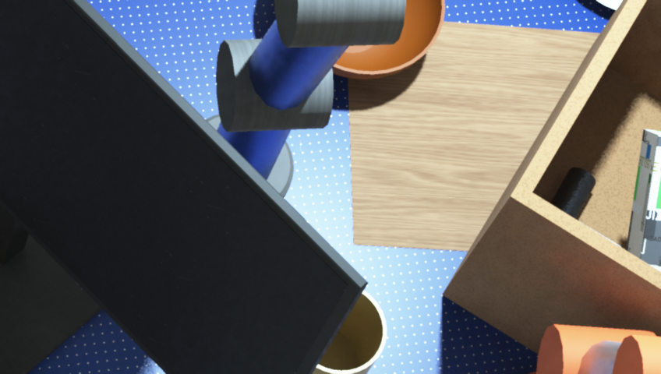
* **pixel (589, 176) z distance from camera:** 2.4 m
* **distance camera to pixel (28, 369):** 2.2 m
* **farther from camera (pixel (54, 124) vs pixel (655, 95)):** pixel (655, 95)
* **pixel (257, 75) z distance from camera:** 2.1 m
